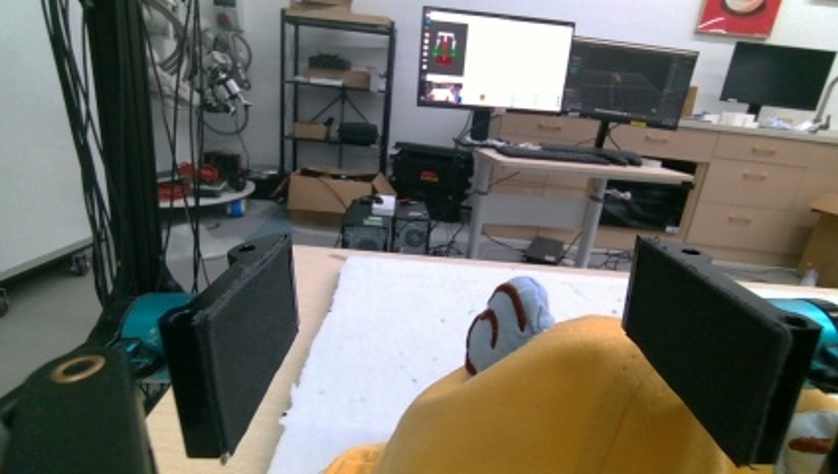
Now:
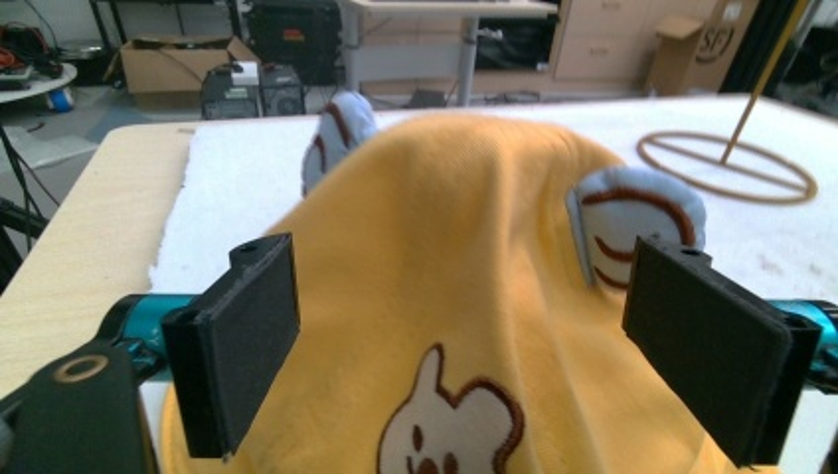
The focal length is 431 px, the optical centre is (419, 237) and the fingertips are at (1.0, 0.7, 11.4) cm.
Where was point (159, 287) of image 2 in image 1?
[296, 409]
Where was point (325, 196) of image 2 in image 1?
[500, 378]
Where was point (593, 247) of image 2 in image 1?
out of view
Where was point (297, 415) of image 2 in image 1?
out of view
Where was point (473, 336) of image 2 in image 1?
out of view
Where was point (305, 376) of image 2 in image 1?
out of view
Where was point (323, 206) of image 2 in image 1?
[498, 388]
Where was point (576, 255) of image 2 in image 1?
out of view
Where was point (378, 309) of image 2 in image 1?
out of view
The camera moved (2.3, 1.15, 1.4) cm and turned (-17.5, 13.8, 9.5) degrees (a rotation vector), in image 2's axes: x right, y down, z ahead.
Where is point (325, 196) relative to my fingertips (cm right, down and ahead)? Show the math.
Match in image 1: (500, 378)
Lens distortion: small
Without the rotation = (500, 378) rotated by (17.5, -13.8, -9.5) degrees = (404, 235)
Shift in x = 404 - 325 = 79 px
Pixels from centre = 404 - 419 = -15 px
Depth = (focal length * move right - pixels from centre * move ahead) / shift = (431 * 2.3 - (-15) * 1.4) / 79 = (991.3 - (-21)) / 79 = 1012.3 / 79 = 12.8 cm
Right of the camera = (x - centre x) * depth / focal length = (325 - 419) * 12.8 / 431 = -2.8 cm
Down from the camera = (y - centre y) * depth / focal length = (196 - 237) * 12.8 / 431 = -1.2 cm
From the fingertips = (right, down, depth) - fingertips = (-2.8, -1.2, 12.8) - (1.0, 0.7, 11.4) = (-3.8, -1.9, 1.4) cm
If I closed now, would that point be between the fingertips? no
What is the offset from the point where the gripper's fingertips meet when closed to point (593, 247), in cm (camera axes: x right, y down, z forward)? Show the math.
Match in image 1: out of view, so can't triangulate
Estimated depth: about 12.9 cm
Right of the camera = (x - centre x) * depth / focal length = (593 - 419) * 12.9 / 431 = 5.2 cm
Down from the camera = (y - centre y) * depth / focal length = (247 - 237) * 12.9 / 431 = 0.3 cm
From the fingertips = (right, down, depth) - fingertips = (5.2, 0.3, 12.9) - (1.0, 0.7, 11.4) = (4.2, -0.4, 1.5) cm
If I closed now, would that point be between the fingertips? no
